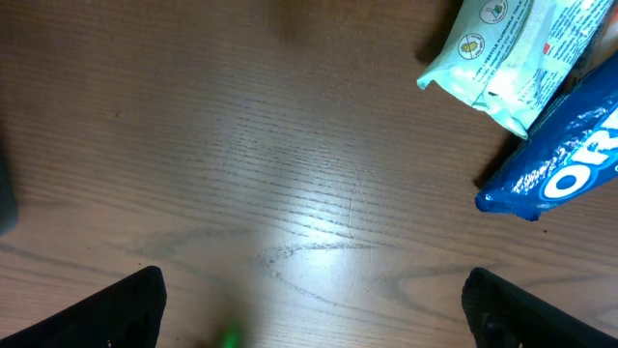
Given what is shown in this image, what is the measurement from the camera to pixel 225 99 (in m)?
0.213

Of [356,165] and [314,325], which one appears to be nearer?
[356,165]

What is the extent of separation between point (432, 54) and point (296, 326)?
0.267 meters

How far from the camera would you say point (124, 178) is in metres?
0.241

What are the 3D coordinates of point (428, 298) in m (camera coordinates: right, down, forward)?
(0.108, 0.114, 0.287)

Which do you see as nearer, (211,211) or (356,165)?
(356,165)

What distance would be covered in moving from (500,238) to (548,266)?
56 millimetres

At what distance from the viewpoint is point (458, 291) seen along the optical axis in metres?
0.282

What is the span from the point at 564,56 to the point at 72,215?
36.1 centimetres

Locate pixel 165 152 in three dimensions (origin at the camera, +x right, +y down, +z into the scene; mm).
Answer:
(-107, -16, 231)

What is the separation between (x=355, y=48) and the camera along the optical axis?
197 mm

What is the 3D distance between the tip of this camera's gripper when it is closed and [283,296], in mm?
212

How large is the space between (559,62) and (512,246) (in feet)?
0.503

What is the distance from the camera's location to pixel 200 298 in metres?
0.295

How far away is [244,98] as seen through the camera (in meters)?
0.212

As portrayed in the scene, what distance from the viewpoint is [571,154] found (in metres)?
0.181

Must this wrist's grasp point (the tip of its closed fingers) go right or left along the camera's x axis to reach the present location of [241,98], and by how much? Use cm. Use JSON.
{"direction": "left", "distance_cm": 4.6}

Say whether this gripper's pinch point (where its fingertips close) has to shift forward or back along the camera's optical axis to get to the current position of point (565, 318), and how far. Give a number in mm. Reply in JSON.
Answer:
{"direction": "back", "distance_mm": 33}

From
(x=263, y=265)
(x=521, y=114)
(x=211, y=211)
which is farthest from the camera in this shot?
(x=263, y=265)

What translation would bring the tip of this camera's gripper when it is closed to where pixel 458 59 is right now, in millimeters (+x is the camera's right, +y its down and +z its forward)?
(80, -95, 72)

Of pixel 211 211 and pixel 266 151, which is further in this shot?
pixel 211 211

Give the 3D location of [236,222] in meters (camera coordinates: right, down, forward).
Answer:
(-0.061, 0.040, 0.257)

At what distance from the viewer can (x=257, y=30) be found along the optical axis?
194 mm

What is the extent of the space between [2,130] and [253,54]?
195 mm

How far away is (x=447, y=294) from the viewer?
284 millimetres

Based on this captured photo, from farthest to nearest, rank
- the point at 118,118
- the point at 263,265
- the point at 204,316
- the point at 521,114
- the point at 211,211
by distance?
1. the point at 204,316
2. the point at 263,265
3. the point at 211,211
4. the point at 118,118
5. the point at 521,114

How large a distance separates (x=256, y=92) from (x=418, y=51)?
0.353 ft
